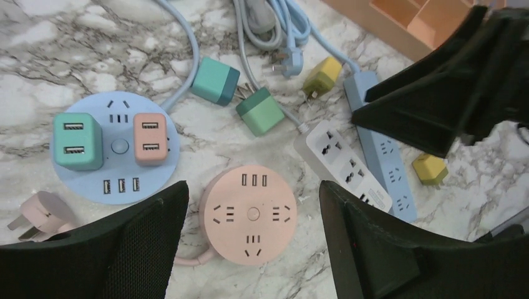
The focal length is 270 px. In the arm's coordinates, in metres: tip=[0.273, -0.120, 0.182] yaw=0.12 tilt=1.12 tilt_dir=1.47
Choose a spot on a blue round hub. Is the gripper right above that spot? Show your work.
Blue round hub: pixel (121, 185)
Going straight down, the gripper lands at: (200, 196)
Error right in the picture ~ -0.074 m
Error up in the picture ~ 0.009 m
Picture right, in the arm's axes = (cos(yaw), sin(yaw)) = (cos(0.12), sin(0.12)) = (0.993, 0.120)
Picture up, in the arm's axes = (-sin(yaw), cos(yaw)) = (-0.120, 0.993)
Move = error right * picture right + error up * picture up = -0.074 * (0.993, 0.120) + 0.009 * (-0.120, 0.993) = (-0.075, 0.000) m
Target = tip + move = (0.273, -0.120) + (-0.075, 0.000) = (0.198, -0.120) m
Length of the move = sqrt((-0.075)**2 + 0.000**2) = 0.075 m
Lined up (within 0.02 m)? 0.075 >= 0.02, so no
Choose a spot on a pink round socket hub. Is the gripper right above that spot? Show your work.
Pink round socket hub: pixel (249, 215)
Going straight down, the gripper lands at: (200, 196)
Error right in the picture ~ 0.051 m
Error up in the picture ~ -0.020 m
Picture right, in the arm's axes = (cos(yaw), sin(yaw)) = (cos(0.12), sin(0.12)) = (0.993, 0.120)
Picture up, in the arm's axes = (-sin(yaw), cos(yaw)) = (-0.120, 0.993)
Move = error right * picture right + error up * picture up = 0.051 * (0.993, 0.120) + (-0.020) * (-0.120, 0.993) = (0.053, -0.014) m
Target = tip + move = (0.273, -0.120) + (0.053, -0.014) = (0.326, -0.134) m
Length of the move = sqrt(0.053**2 + (-0.014)**2) = 0.055 m
Lined up (within 0.02 m)? 0.055 >= 0.02, so no
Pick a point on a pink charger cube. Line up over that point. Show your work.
Pink charger cube: pixel (150, 137)
Going straight down, the gripper lands at: (200, 196)
Error right in the picture ~ -0.054 m
Error up in the picture ~ 0.045 m
Picture right, in the arm's axes = (cos(yaw), sin(yaw)) = (cos(0.12), sin(0.12)) = (0.993, 0.120)
Picture up, in the arm's axes = (-sin(yaw), cos(yaw)) = (-0.120, 0.993)
Move = error right * picture right + error up * picture up = -0.054 * (0.993, 0.120) + 0.045 * (-0.120, 0.993) = (-0.059, 0.038) m
Target = tip + move = (0.273, -0.120) + (-0.059, 0.038) = (0.214, -0.082) m
Length of the move = sqrt((-0.059)**2 + 0.038**2) = 0.070 m
Lined up before the move (within 0.02 m)? 0.070 >= 0.02, so no
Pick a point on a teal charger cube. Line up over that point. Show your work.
Teal charger cube: pixel (76, 140)
Going straight down, the gripper lands at: (200, 196)
Error right in the picture ~ -0.105 m
Error up in the picture ~ 0.038 m
Picture right, in the arm's axes = (cos(yaw), sin(yaw)) = (cos(0.12), sin(0.12)) = (0.993, 0.120)
Picture up, in the arm's axes = (-sin(yaw), cos(yaw)) = (-0.120, 0.993)
Move = error right * picture right + error up * picture up = -0.105 * (0.993, 0.120) + 0.038 * (-0.120, 0.993) = (-0.109, 0.025) m
Target = tip + move = (0.273, -0.120) + (-0.109, 0.025) = (0.164, -0.095) m
Length of the move = sqrt((-0.109)**2 + 0.025**2) = 0.112 m
Lined up before the move (within 0.02 m)? 0.112 >= 0.02, so no
